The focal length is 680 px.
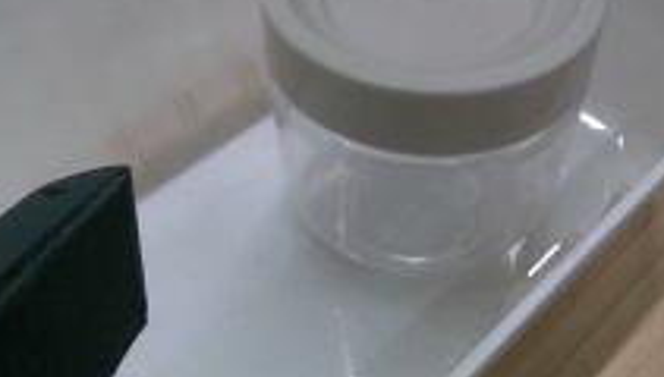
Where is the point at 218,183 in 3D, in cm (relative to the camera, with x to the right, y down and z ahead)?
(-3.7, -0.2, 23.1)

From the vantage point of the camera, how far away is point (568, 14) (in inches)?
5.64

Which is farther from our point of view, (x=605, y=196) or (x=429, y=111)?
(x=605, y=196)

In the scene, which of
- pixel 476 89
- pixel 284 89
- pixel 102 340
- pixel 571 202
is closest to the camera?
pixel 102 340

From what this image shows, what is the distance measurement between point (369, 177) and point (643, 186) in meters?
0.067

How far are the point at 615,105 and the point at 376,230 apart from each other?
0.109 m

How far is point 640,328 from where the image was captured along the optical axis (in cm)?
19.3

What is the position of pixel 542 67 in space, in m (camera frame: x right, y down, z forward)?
(0.043, -0.024, 0.133)

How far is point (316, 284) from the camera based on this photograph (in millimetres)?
208

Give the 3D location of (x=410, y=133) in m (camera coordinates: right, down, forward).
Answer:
(0.016, -0.011, 0.139)

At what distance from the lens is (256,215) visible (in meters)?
0.223

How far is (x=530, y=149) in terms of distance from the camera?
151 mm

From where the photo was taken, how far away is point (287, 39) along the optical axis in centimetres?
14.0

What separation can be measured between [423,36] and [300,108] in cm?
3.1

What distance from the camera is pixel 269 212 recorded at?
22.4 centimetres

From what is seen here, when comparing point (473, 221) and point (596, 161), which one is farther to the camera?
point (596, 161)

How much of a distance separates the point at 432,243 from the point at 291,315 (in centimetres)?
5.1

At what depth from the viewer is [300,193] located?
7.36 inches

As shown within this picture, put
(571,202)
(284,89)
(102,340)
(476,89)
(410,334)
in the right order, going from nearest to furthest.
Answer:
(102,340) < (476,89) < (284,89) < (410,334) < (571,202)

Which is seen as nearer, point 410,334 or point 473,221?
point 473,221

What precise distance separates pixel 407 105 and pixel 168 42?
4.20 inches

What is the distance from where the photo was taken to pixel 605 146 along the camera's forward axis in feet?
0.752

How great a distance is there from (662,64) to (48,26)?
0.179 meters
